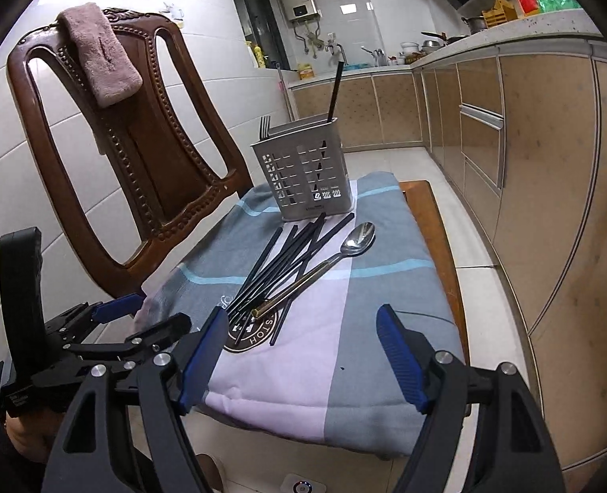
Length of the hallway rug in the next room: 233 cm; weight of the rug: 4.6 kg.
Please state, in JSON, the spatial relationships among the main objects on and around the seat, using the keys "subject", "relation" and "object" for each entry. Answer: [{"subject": "metal spoon", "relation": "next to", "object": "dark chopsticks"}, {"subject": "dark chopsticks", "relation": "on", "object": "striped cloth"}, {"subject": "grey utensil holder", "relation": "on", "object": "striped cloth"}, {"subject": "striped cloth", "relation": "on", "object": "chair seat"}]
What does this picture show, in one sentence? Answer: The picture shows a gripper facing a cloth-covered wooden chair in a kitchen, with chopsticks, a spoon and a utensil holder resting on the seat.
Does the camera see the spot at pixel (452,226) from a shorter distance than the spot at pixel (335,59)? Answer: yes
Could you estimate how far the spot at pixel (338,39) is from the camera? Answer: approximately 74.9 inches
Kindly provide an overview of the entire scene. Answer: The photograph shows a kitchen with light floor tiles, white wall tiles and a curved run of brownish cabinets along the right side. In the middle stands a wooden chair whose seat is covered with a grey, blue and pale striped cloth, on which utensils and a perforated holder have been placed. Black gripper parts with blue pads are visible in the foreground.
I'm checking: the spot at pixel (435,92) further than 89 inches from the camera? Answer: no
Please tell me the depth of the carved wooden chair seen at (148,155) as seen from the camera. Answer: approximately 12.9 inches
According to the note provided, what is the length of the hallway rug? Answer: The hallway rug is 233 cm long.
